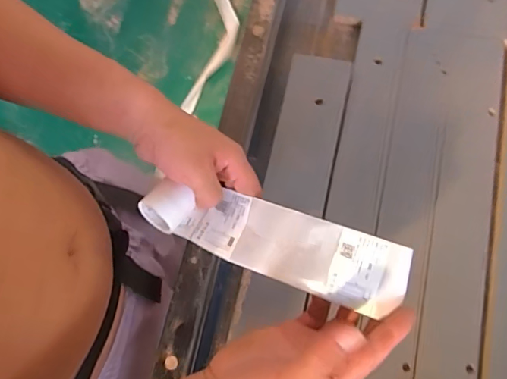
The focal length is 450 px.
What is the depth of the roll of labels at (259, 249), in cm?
37.6
